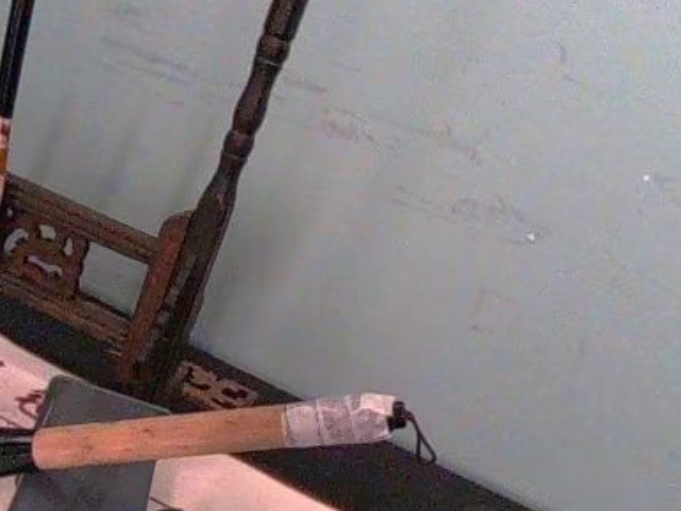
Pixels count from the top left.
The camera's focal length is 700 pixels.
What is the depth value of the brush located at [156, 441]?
20.5 centimeters.
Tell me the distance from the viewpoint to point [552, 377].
41.5 centimeters.
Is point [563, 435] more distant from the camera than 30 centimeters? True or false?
True.
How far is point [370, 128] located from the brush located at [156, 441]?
24.2 centimeters.
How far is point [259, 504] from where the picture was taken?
33.7 centimeters.
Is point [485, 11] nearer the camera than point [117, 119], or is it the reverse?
Point [485, 11].
